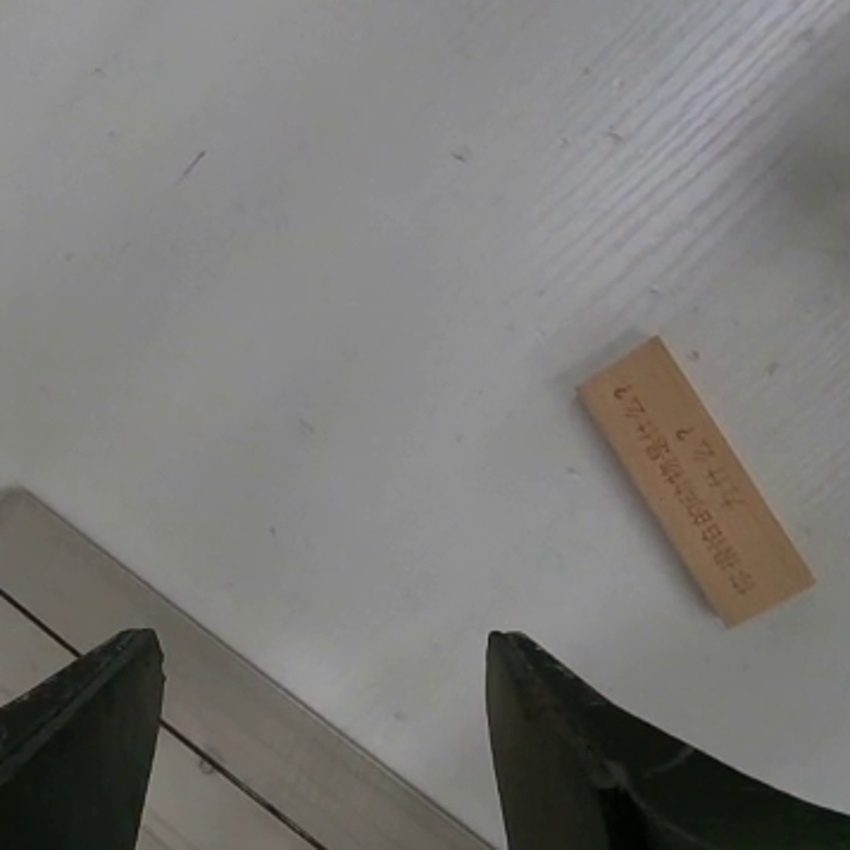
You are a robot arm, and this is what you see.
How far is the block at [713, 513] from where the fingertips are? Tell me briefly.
Around 13.4 cm to the block at [713, 513].
